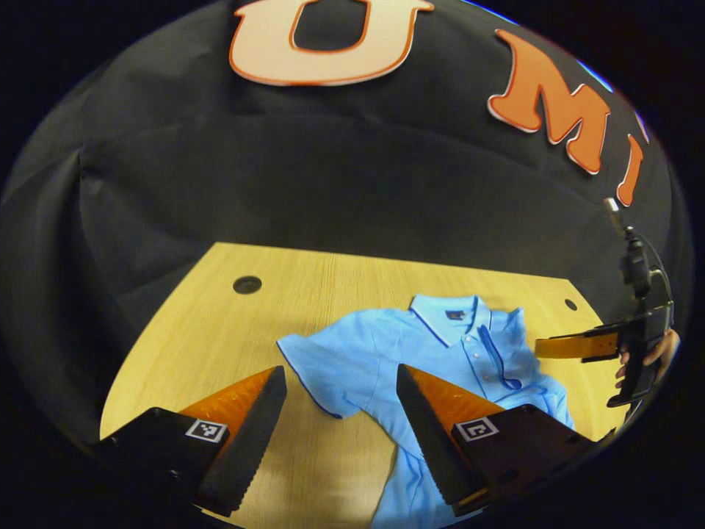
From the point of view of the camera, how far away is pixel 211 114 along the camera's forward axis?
254 mm

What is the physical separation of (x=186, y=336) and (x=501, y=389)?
18.95 inches

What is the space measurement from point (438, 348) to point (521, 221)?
366 millimetres

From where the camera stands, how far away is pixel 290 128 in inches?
11.60

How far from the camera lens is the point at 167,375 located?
8.17 inches

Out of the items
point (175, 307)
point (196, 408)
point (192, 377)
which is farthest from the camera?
point (175, 307)

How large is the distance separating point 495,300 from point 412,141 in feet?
1.332

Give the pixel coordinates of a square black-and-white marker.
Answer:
(205,429)

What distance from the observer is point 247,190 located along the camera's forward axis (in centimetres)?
38.0

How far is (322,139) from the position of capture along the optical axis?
31.2 centimetres

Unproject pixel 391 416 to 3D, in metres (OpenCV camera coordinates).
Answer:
(0.049, 0.202, 0.219)

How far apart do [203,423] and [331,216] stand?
417mm

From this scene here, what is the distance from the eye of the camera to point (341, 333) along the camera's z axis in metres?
0.333

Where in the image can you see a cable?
(665,275)

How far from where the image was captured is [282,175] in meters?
0.363

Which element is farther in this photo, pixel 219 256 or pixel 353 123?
pixel 219 256

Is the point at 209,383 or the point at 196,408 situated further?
the point at 209,383

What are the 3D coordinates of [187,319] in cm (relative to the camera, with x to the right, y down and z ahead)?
(-26.6, 10.1, 30.2)

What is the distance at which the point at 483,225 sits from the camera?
1.434ft
